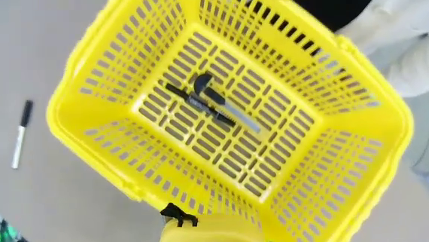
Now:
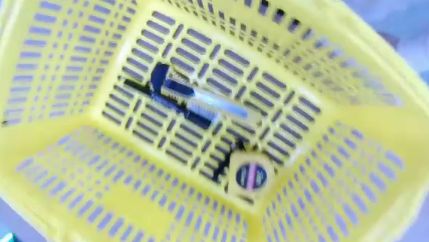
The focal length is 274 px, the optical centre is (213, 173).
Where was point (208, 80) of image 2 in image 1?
[232, 91]
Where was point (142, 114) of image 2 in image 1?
[176, 113]
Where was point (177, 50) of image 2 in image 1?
[211, 65]
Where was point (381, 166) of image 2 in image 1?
[367, 148]
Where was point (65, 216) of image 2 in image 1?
[136, 176]
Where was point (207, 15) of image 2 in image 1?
[242, 39]
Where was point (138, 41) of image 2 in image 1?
[179, 53]
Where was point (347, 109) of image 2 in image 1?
[336, 118]
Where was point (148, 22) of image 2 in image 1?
[189, 40]
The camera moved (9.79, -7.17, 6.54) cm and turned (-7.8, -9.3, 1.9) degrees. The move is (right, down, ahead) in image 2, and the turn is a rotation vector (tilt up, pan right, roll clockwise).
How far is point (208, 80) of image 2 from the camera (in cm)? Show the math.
In image 1: (232, 91)
Lens distortion: small
With the camera's turn undone = (232, 91) rotated by (7.8, 9.3, -1.9) degrees = (276, 44)
Parallax in x = 276 - 208 = 68 px
Pixels from centre = 276 - 213 = 63 px
Depth = (focal length × move right - pixels from centre × move ahead) / parallax = (274 × 9.79 - 63 × 6.54) / 68 = (2682.46 - 412.02) / 68 = 2270.44 / 68 = 33.4 cm
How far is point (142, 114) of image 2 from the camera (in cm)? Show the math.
In image 1: (176, 113)
Lens distortion: small
With the camera's turn undone = (176, 113) rotated by (7.8, 9.3, -1.9) degrees = (218, 74)
Parallax in x = 218 - 142 = 76 px
Pixels from centre = 218 - 213 = 5 px
Depth = (focal length × move right - pixels from centre × move ahead) / parallax = (274 × 9.79 - 5 × 6.54) / 76 = (2682.46 - 32.7) / 76 = 2649.76 / 76 = 34.9 cm
